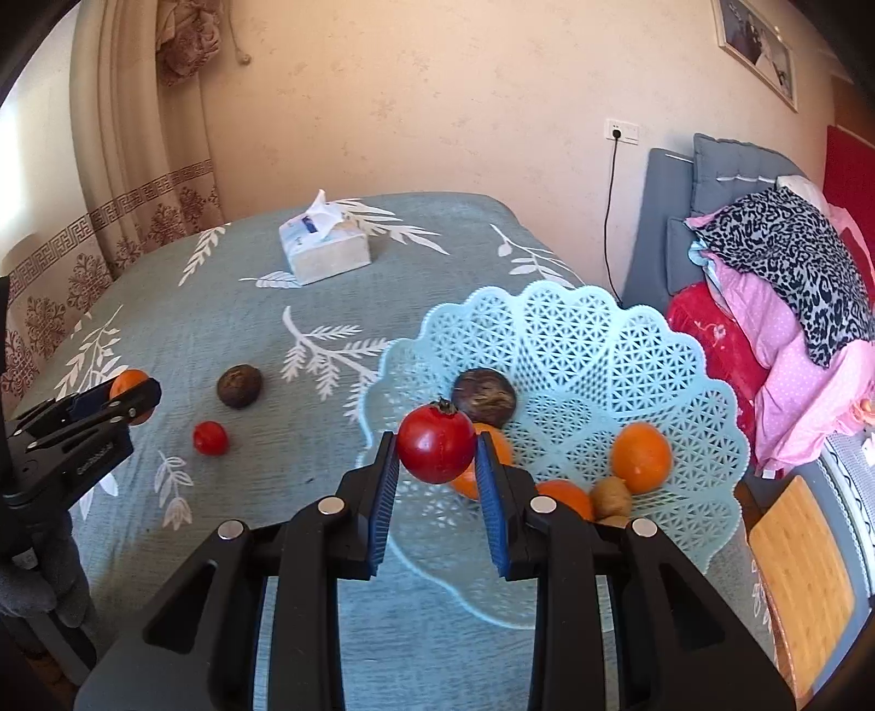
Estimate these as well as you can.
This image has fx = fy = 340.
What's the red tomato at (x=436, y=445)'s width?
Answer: I'd say 2.8cm.
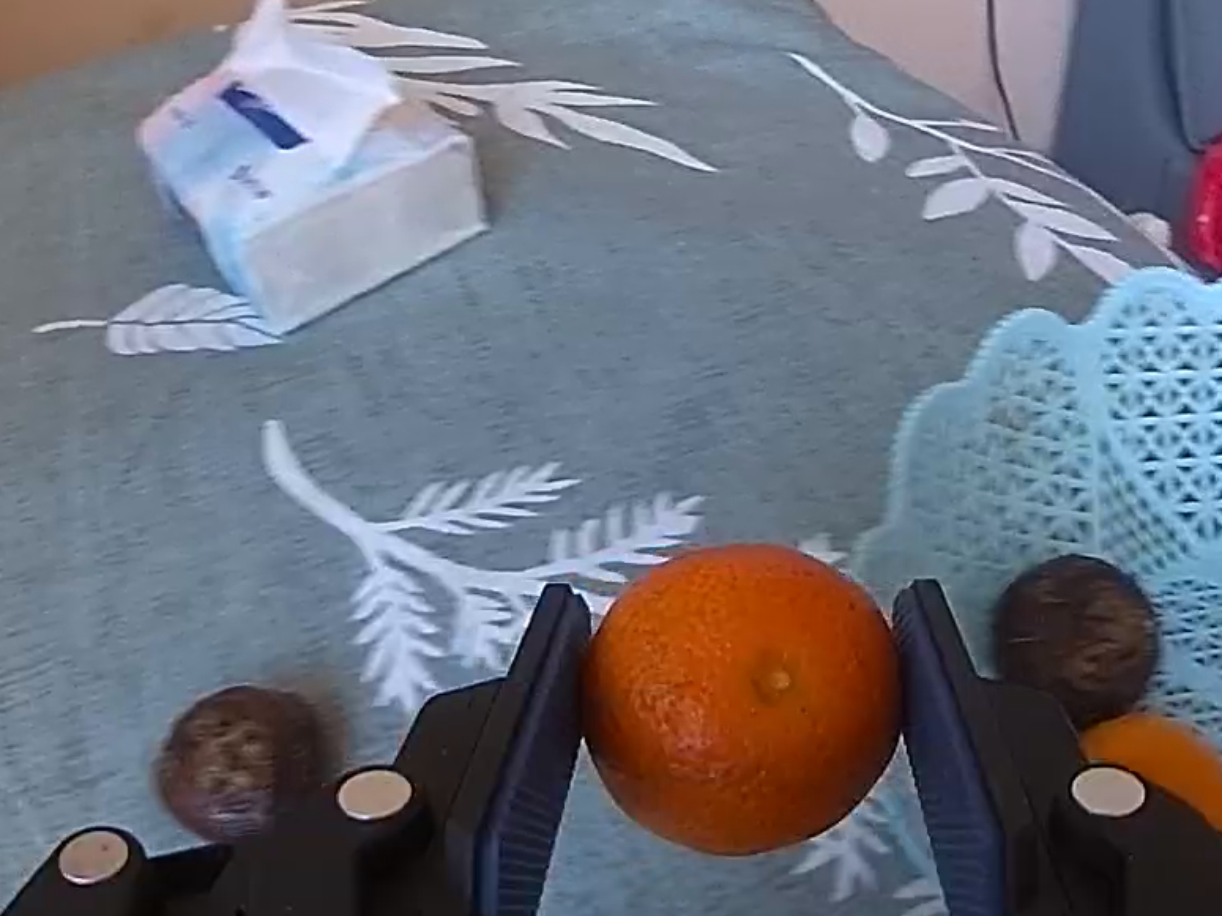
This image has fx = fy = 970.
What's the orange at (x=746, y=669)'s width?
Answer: I'd say 3.7cm.
